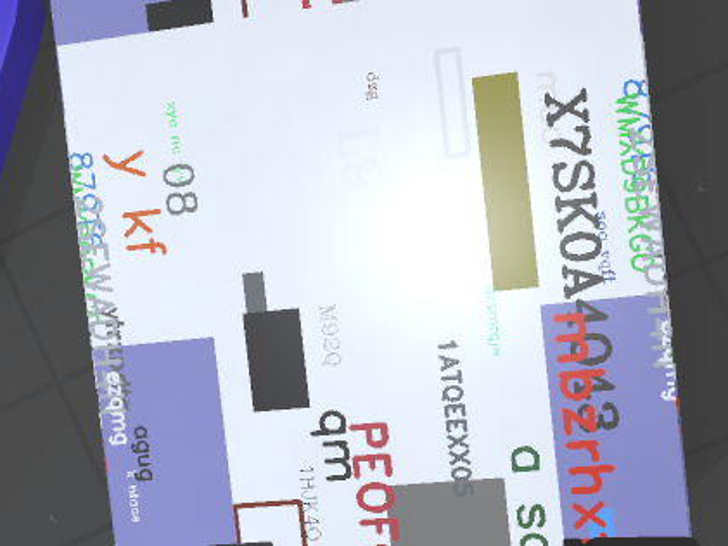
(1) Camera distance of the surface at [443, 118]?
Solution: 0.292 metres
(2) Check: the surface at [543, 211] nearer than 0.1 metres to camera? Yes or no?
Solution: No
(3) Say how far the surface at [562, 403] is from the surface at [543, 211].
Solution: 0.055 metres
